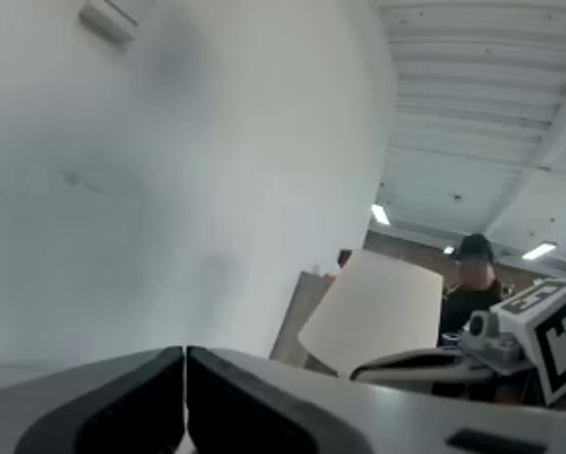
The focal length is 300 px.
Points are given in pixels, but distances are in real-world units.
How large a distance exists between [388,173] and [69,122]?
3.785m

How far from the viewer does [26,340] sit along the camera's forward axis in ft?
1.065

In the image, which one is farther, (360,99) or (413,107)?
(413,107)

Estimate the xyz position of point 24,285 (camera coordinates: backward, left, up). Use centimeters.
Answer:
(-31.0, 35.4, -9.4)

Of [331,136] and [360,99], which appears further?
[360,99]

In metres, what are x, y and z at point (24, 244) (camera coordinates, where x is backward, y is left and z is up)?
(-0.300, 0.342, -0.031)

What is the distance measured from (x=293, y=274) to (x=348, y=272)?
67.5 centimetres

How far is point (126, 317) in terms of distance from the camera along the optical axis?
495 millimetres

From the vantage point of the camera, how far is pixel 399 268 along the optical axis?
1.429 feet

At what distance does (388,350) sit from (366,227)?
1713 mm

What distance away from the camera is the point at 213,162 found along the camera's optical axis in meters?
0.606

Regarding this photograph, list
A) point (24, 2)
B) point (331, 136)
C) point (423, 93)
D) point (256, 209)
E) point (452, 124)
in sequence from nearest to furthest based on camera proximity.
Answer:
point (24, 2)
point (256, 209)
point (331, 136)
point (423, 93)
point (452, 124)

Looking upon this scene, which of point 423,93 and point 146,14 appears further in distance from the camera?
point 423,93

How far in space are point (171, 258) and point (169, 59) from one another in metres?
0.383

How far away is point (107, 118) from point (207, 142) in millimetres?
233

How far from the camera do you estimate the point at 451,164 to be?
9.966 feet

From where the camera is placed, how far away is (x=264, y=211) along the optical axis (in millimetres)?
841

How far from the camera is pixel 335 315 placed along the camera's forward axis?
1.451 feet

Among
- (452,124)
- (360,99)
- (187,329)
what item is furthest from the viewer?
(452,124)

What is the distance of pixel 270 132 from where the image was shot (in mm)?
777

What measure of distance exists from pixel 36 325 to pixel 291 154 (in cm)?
79.2

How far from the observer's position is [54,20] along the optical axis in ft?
0.839

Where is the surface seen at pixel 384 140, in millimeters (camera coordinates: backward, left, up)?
(-2020, -698, 566)
